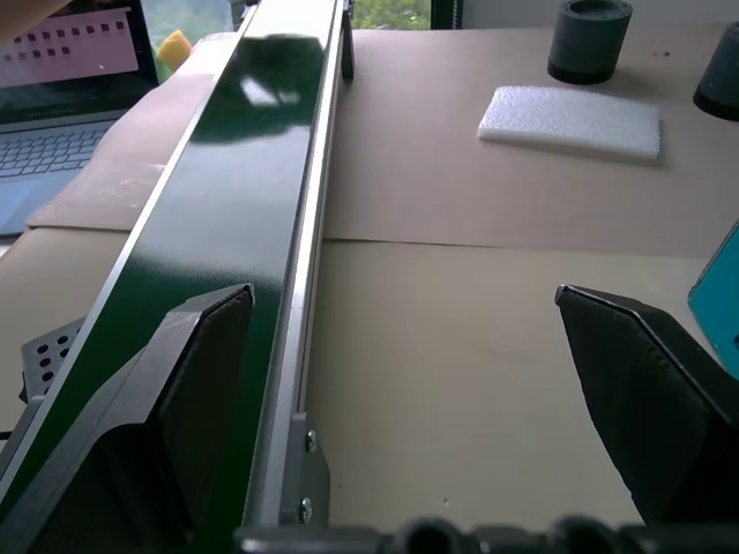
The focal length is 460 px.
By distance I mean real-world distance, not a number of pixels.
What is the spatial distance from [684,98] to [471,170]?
229 mm

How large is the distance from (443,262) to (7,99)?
1.568ft

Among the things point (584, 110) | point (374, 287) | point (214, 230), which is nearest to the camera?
point (214, 230)

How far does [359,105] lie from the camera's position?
451 mm

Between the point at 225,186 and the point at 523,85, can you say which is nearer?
the point at 225,186

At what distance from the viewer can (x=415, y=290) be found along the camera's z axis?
27.6 centimetres

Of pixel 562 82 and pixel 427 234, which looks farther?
pixel 562 82

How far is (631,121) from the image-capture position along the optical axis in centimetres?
37.5

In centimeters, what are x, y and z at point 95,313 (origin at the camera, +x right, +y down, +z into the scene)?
(-11.3, 1.4, 18.4)

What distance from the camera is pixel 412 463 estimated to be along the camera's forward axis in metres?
0.203

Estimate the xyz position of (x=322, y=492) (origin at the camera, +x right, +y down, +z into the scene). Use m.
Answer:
(-0.018, 0.084, 0.177)

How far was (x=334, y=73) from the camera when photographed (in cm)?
34.2

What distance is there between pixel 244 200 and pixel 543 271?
0.181 metres

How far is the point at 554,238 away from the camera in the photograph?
0.298 meters

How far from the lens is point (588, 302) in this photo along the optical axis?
0.092m

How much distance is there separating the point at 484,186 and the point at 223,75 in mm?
219

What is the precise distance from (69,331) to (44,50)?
1.219 feet

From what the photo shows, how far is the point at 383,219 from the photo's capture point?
1.063ft

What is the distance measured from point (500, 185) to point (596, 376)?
276 mm

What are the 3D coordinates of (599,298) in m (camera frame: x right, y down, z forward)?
(0.045, 0.004, 0.087)

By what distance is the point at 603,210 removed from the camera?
0.313 metres

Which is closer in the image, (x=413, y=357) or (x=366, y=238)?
(x=413, y=357)

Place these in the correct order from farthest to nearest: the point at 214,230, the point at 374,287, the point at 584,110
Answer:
1. the point at 584,110
2. the point at 374,287
3. the point at 214,230
